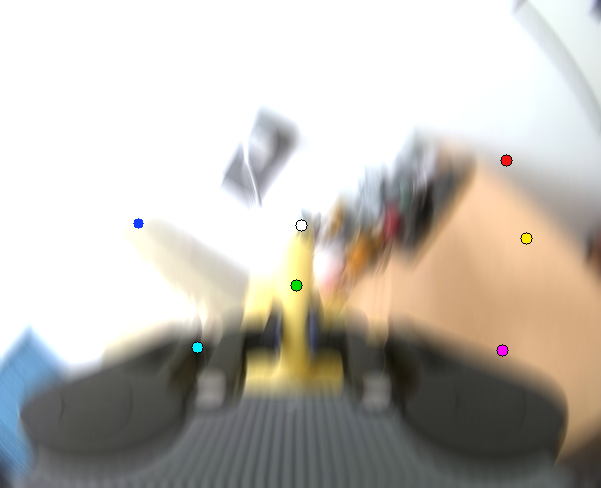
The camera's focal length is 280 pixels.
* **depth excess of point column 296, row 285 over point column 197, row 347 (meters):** 0.052
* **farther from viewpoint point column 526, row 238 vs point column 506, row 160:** point column 506, row 160
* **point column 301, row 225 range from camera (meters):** 0.518
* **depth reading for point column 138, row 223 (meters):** 0.591
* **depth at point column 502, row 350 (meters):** 0.127
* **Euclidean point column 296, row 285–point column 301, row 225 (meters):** 0.387
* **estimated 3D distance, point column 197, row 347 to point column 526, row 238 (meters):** 0.218
